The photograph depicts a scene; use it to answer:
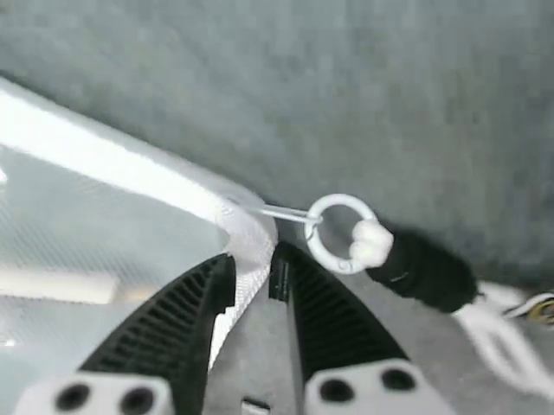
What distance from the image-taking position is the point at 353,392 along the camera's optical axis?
0.075 m

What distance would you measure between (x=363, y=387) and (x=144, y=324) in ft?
0.160

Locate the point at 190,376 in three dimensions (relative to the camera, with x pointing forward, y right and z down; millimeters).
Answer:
(83, -17, 37)

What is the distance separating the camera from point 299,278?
0.366ft

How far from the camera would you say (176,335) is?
0.292 feet

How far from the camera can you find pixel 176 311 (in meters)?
0.095

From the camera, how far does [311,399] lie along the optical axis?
7.4 cm

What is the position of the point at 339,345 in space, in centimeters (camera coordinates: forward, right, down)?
(8.7, 1.5, 3.2)

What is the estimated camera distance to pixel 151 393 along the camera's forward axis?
74mm

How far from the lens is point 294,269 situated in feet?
0.382

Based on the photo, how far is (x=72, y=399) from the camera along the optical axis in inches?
2.81

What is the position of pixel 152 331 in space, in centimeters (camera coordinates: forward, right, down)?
(8.8, -2.7, 2.9)

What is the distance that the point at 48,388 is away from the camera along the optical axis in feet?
0.237
